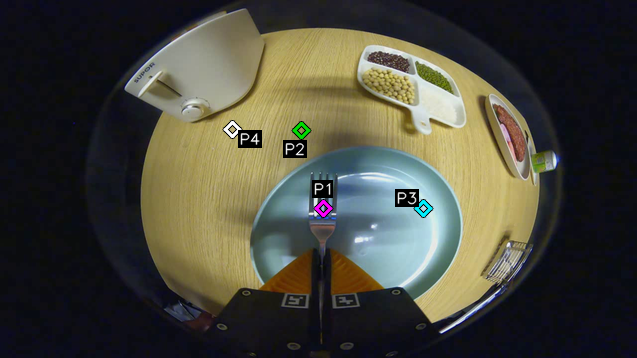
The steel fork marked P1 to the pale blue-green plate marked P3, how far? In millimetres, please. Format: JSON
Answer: {"answer_mm": 101}
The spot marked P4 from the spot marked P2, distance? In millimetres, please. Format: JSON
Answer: {"answer_mm": 87}
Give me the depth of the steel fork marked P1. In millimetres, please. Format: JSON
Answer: {"answer_mm": 142}
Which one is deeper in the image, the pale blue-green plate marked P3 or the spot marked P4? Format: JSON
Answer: {"answer": "spot marked P4"}
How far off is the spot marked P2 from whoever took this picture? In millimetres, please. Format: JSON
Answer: {"answer_mm": 161}
